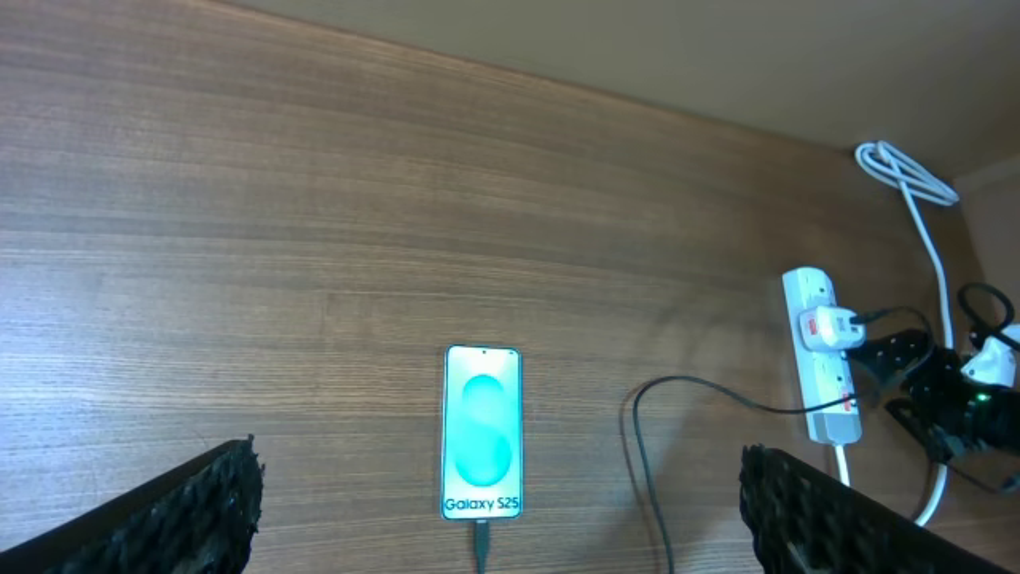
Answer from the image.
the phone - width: 2.8 in
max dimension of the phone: 5.7 in
